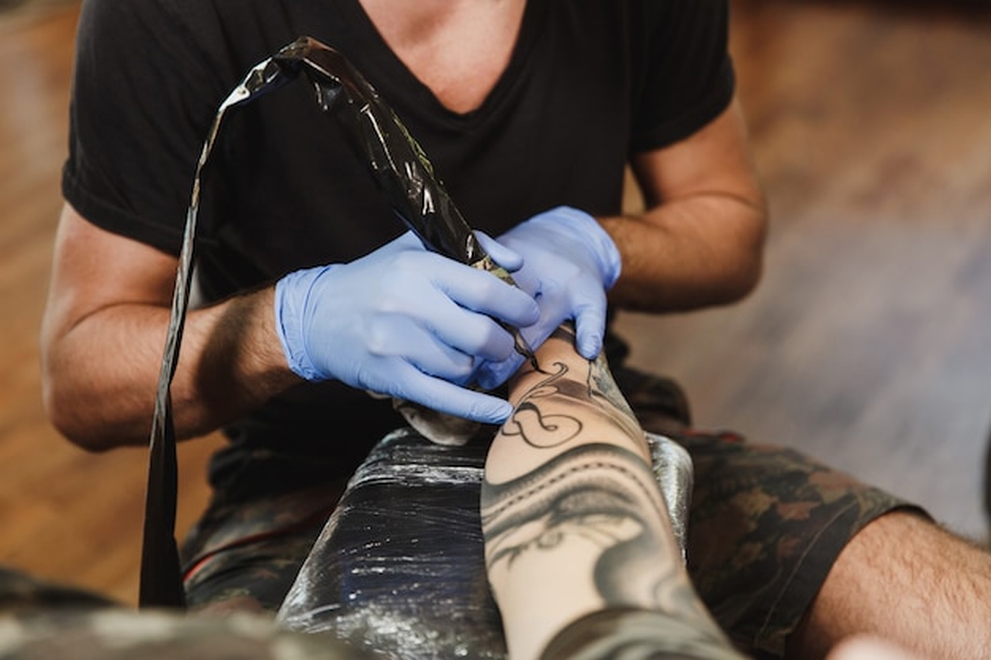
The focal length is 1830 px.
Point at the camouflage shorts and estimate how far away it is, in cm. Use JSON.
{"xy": [729, 527], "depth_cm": 143.4}
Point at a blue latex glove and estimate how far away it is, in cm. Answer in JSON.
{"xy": [402, 325], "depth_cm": 128.7}
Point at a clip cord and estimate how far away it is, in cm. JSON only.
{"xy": [399, 193], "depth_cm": 125.0}
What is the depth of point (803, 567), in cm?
138.2
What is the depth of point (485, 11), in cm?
152.5
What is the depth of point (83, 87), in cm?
141.8
